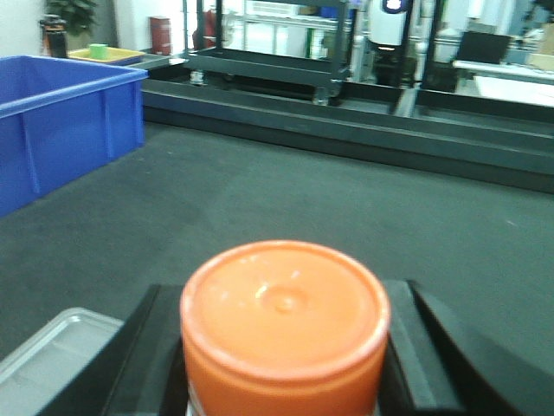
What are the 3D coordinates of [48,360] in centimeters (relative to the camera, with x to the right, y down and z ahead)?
(-23.6, 17.1, 44.1)

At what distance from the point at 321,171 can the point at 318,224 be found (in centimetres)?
22.7

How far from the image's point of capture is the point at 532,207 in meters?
0.827

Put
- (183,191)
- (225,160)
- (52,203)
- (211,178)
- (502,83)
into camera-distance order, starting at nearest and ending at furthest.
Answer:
(52,203)
(183,191)
(211,178)
(225,160)
(502,83)

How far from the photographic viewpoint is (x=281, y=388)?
73 millimetres

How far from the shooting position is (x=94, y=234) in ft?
2.157

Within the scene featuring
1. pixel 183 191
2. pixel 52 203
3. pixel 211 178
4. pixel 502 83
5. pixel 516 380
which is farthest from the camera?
pixel 502 83

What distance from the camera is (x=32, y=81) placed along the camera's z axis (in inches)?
40.74

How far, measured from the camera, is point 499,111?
170.3 centimetres

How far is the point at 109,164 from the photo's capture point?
88.9 centimetres

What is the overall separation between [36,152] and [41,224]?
0.126 metres

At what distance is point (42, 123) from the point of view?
2.326 ft

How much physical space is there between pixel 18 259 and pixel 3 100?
22.54 inches

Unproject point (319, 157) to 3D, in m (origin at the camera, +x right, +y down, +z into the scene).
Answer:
(0.097, -0.086, 0.999)

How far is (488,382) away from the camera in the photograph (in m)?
0.067

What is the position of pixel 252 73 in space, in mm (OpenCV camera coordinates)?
(-107, -494, 1753)

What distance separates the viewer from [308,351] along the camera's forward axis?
0.079 meters

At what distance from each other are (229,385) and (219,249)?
573 millimetres

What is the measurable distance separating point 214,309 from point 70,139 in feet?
2.580

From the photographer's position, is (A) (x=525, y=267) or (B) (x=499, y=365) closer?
(B) (x=499, y=365)

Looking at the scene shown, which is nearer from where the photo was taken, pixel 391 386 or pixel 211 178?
pixel 391 386

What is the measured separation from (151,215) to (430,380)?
0.685 metres
